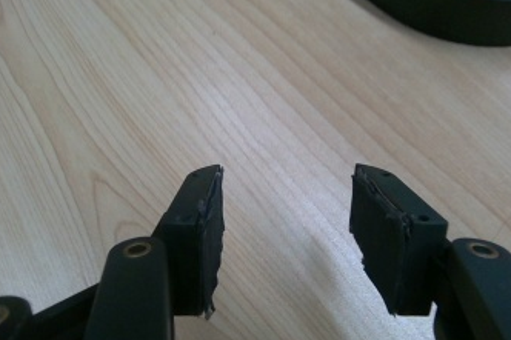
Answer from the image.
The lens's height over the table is 149 mm.
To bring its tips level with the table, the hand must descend 43 mm.
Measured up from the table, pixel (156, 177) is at 0 mm.
